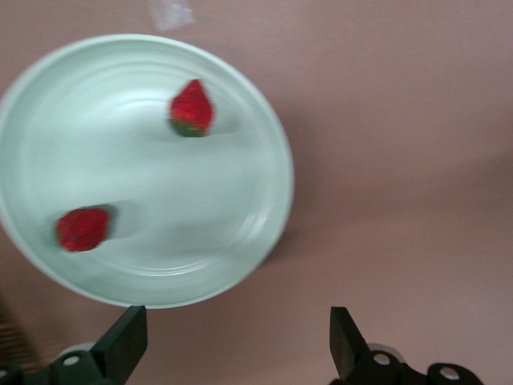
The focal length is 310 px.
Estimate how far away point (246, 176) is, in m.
0.245
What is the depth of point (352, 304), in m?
0.312
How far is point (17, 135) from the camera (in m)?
0.198
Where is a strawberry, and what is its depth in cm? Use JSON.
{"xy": [191, 108], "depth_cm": 20.0}
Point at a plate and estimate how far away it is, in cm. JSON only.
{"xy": [200, 204], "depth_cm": 24.8}
